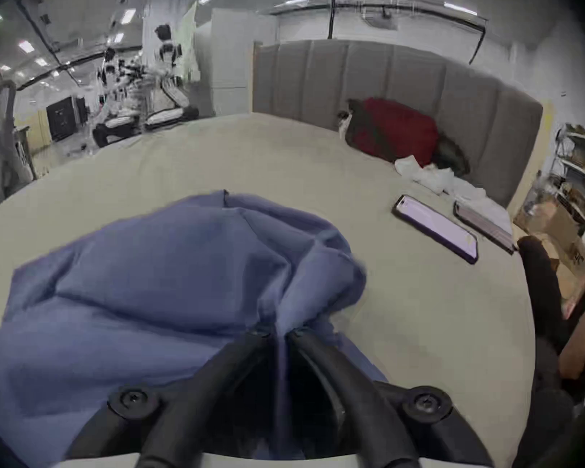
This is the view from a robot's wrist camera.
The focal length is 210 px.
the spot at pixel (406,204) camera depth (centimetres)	29.4
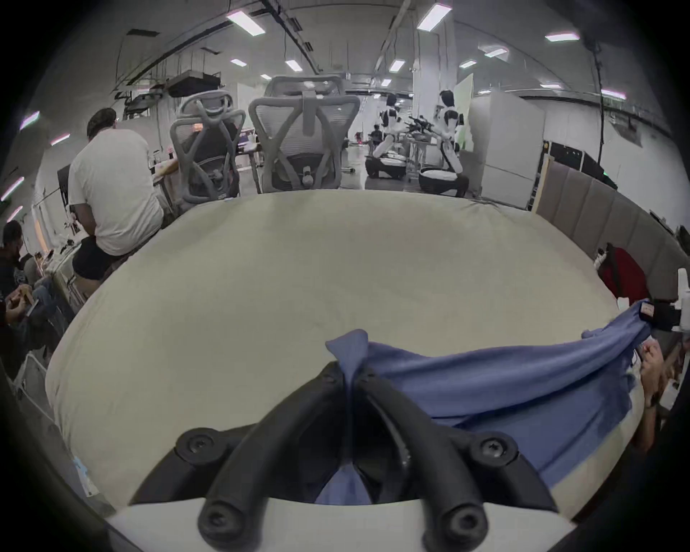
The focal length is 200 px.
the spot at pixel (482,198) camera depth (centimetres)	249.2
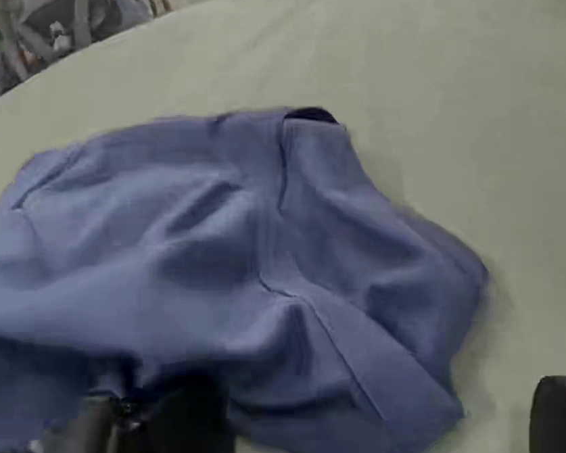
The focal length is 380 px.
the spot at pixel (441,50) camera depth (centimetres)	27.1
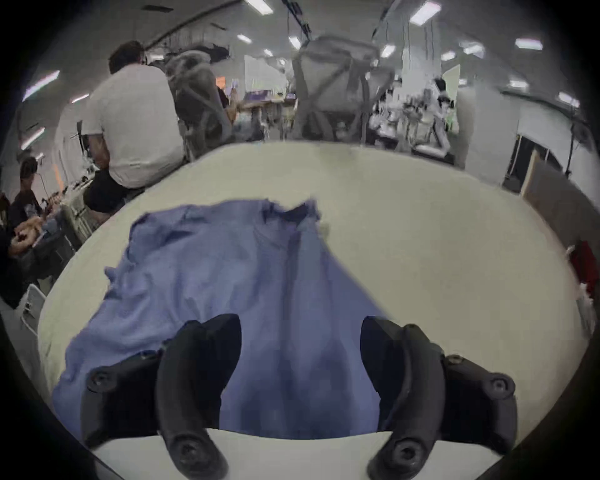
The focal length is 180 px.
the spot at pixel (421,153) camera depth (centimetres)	201.4
